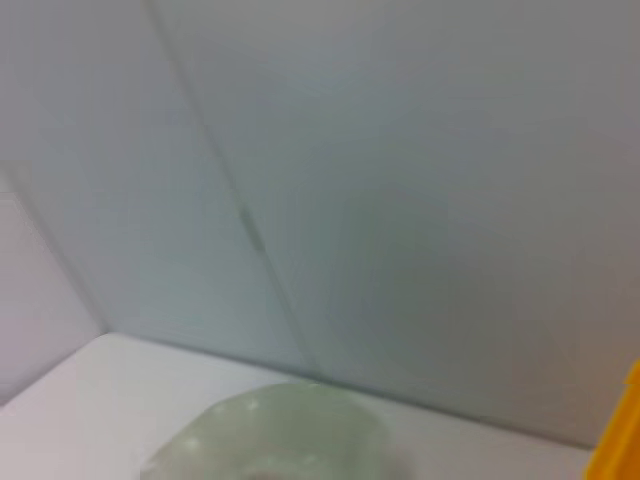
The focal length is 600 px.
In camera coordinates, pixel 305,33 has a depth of 16.1 in.
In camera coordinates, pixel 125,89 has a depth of 22.0 in.
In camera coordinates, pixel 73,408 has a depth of 29.4 in.
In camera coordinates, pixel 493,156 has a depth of 14.9 in.
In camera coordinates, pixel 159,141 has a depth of 22.5 in.
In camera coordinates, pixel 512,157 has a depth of 14.7 in.
